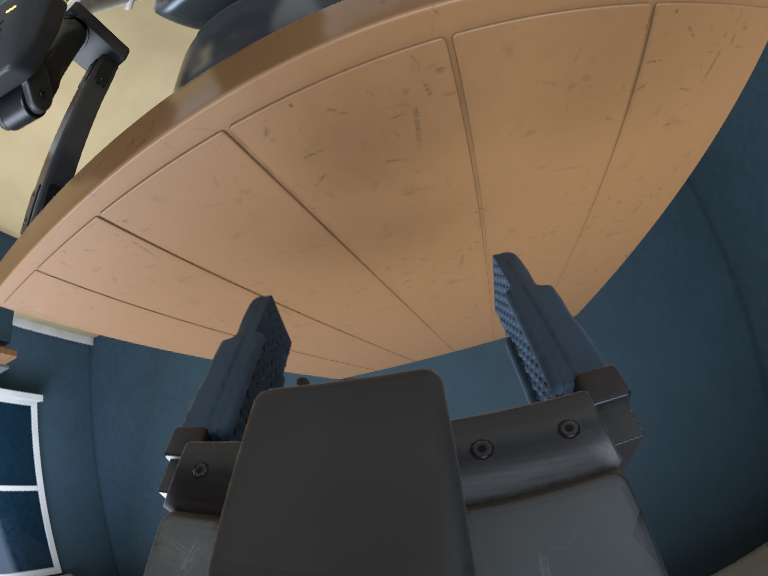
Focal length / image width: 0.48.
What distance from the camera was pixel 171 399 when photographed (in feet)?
8.93

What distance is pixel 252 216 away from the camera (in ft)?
0.61

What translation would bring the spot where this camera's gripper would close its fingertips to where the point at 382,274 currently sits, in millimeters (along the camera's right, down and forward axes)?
(-2, -17, 142)

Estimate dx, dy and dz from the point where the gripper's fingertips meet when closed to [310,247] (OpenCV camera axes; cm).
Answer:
(-4.8, -3.2, 7.6)

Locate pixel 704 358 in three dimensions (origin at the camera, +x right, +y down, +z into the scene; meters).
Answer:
(1.978, 0.435, 1.625)

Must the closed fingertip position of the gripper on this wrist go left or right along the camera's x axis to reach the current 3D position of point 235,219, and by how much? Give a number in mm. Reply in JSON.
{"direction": "left", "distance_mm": 81}

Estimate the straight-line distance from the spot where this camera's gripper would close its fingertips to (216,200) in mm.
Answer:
98

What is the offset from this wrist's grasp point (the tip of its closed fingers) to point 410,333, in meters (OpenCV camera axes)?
(0.038, 0.060, 0.371)

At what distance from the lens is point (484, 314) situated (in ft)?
1.69

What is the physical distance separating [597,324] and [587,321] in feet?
0.22

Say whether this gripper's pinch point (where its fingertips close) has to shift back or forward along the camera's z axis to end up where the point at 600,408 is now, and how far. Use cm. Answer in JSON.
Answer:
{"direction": "back", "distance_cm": 8.5}

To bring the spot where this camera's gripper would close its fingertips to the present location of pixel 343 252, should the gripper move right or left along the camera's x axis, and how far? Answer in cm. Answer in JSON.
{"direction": "left", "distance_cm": 2.8}

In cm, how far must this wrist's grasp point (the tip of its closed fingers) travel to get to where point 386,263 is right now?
12.6

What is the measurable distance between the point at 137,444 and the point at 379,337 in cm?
352.6

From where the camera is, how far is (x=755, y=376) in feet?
4.74

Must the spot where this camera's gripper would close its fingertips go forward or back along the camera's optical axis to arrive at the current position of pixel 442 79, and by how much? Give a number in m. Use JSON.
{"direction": "back", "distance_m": 0.032}

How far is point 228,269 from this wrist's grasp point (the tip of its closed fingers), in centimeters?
13.5

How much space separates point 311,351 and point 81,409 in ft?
13.93

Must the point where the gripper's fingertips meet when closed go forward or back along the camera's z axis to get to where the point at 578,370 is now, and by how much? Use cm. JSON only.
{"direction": "back", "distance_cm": 7.4}

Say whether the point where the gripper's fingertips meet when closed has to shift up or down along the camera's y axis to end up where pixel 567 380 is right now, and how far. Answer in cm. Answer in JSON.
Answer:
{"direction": "down", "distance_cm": 1.8}
